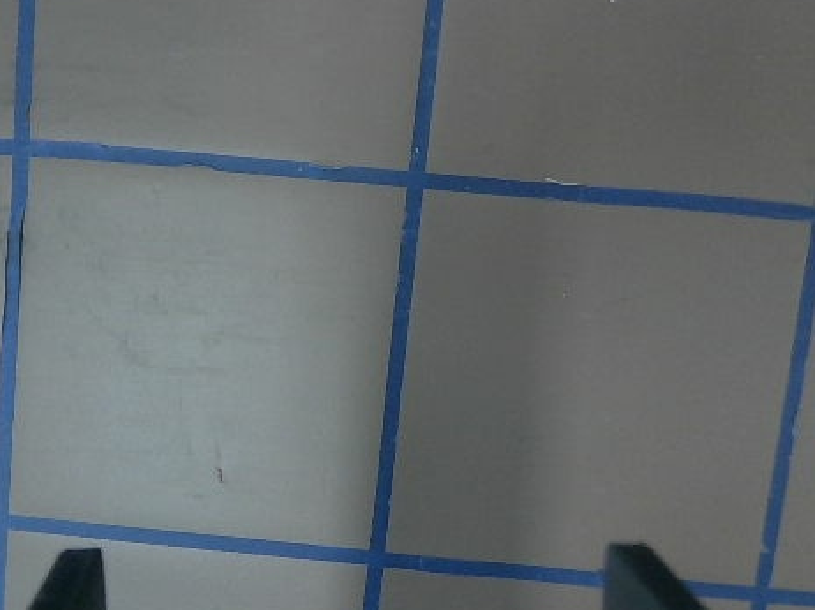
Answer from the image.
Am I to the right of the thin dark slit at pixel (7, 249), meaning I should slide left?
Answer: yes
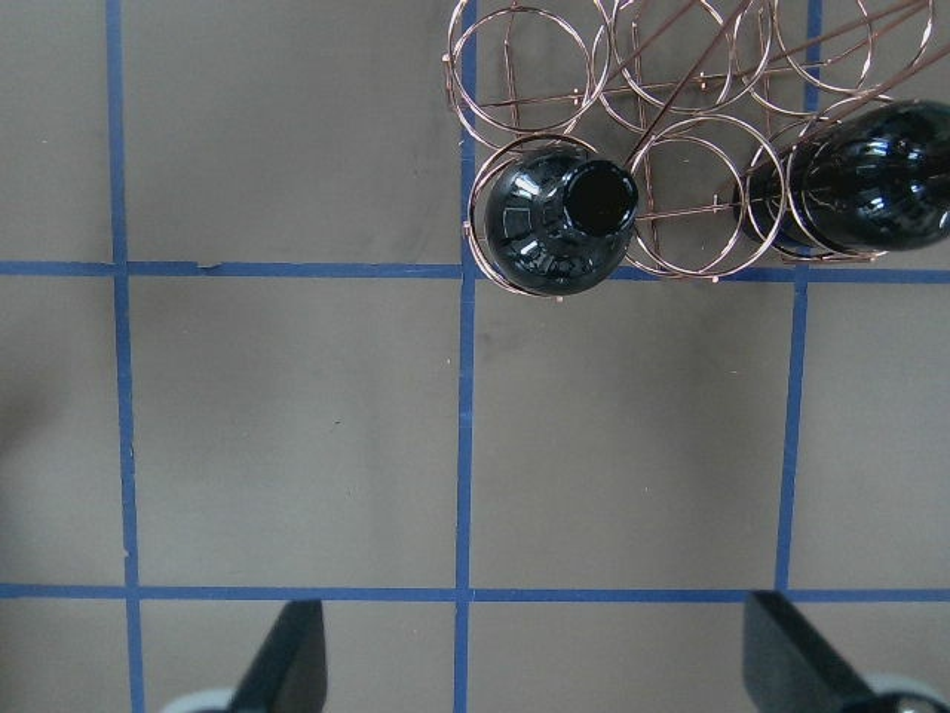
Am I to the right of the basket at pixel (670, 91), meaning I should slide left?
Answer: no
